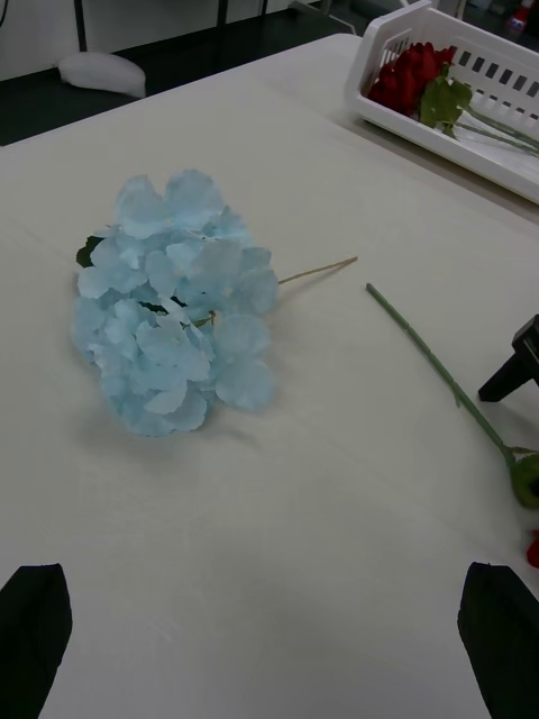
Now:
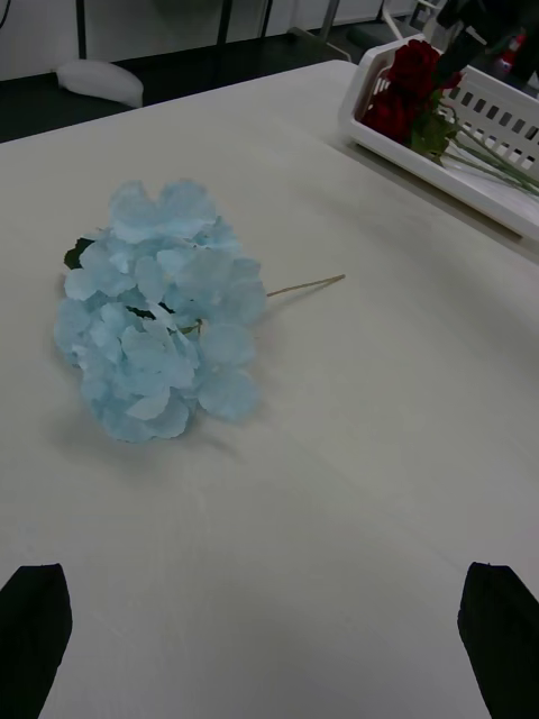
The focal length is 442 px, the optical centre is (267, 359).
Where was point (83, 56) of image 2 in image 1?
[84, 49]
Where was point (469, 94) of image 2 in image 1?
[481, 59]
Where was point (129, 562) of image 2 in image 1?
[156, 553]
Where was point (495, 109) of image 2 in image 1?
[509, 73]
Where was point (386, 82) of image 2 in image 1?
[392, 53]
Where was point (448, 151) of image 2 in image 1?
[460, 121]
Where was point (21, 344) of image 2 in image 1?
[40, 344]
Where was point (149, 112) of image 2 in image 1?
[153, 103]
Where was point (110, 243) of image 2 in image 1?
[119, 239]
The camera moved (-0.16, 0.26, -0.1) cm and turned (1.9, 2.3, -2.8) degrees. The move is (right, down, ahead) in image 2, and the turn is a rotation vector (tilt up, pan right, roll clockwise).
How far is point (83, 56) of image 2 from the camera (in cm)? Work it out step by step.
In image 1: (84, 49)
Lens distortion: too large to triangulate
Depth by eye: about 205.2 cm
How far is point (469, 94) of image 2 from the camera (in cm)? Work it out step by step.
In image 1: (481, 59)
Lens distortion: small
Without the rotation = (481, 59) rotated by (-1.9, -2.3, 2.8) degrees = (469, 95)
Parallax in y = 95 - 94 = 1 px, too small to triangulate
Depth by eye: about 75.6 cm
